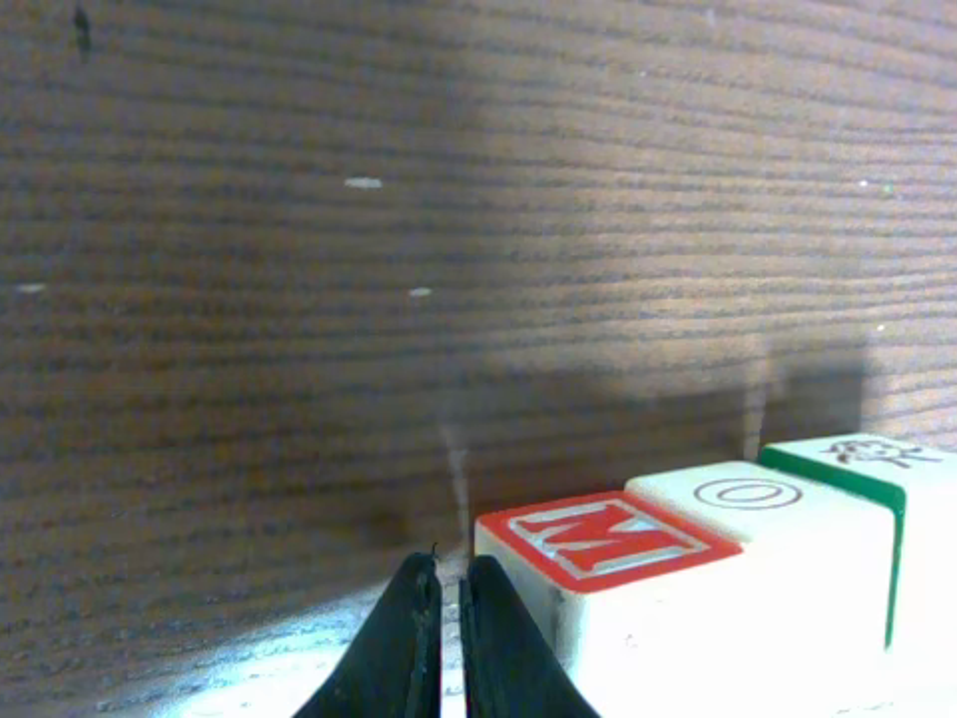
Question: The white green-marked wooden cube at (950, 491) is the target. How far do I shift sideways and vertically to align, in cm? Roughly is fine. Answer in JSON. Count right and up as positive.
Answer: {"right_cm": 8, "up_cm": 1}

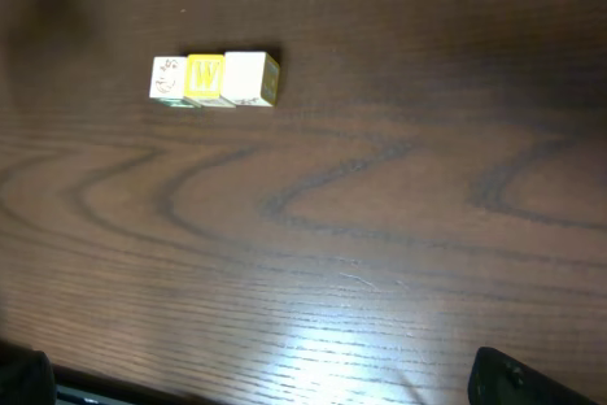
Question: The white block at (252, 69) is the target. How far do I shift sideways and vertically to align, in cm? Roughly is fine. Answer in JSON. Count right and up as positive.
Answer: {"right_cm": 0, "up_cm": 5}

